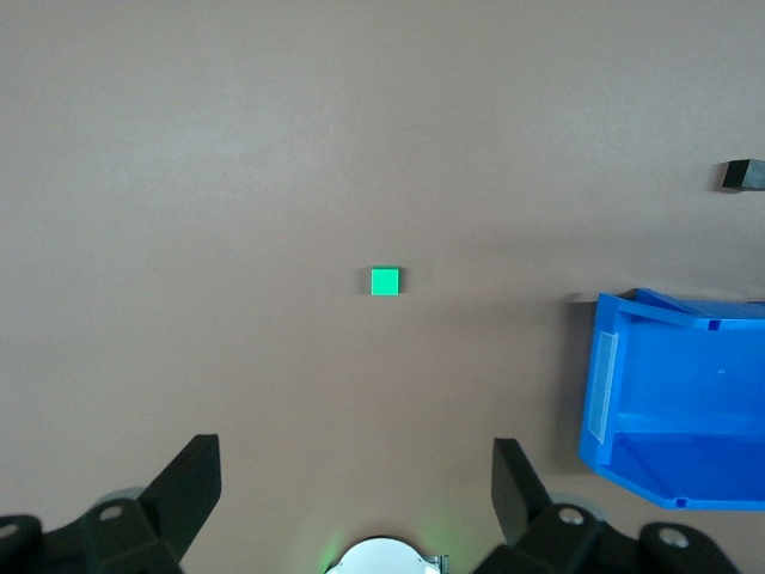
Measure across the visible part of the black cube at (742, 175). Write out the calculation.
Real size ~ 3.8 cm
Edge pixels: (742, 160), (742, 190)
Size in the image = 190 - 160 = 30 px
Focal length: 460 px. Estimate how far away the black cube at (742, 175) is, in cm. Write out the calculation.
Distance = focal length * real size / size in the image = 460 * 3.8 / 30 = 58.3 cm
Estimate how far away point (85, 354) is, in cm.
67.6
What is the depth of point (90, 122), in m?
0.61
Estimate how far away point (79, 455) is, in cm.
70.7
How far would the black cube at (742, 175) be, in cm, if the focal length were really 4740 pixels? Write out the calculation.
Distance = focal length * real size / size in the image = 4740 * 3.8 / 30 = 600.4 cm
